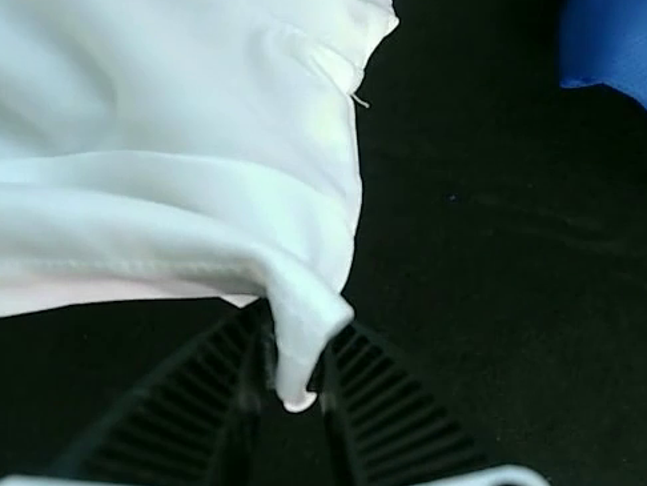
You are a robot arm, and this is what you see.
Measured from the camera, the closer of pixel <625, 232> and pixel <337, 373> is pixel <337, 373>.
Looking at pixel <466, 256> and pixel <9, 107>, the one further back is pixel <466, 256>.
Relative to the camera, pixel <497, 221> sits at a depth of 18.7cm.
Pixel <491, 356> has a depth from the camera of 19.5cm.
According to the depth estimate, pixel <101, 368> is 18.4cm from the camera.
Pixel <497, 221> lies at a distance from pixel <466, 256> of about 1.4cm.
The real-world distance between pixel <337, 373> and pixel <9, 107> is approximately 10.4cm.
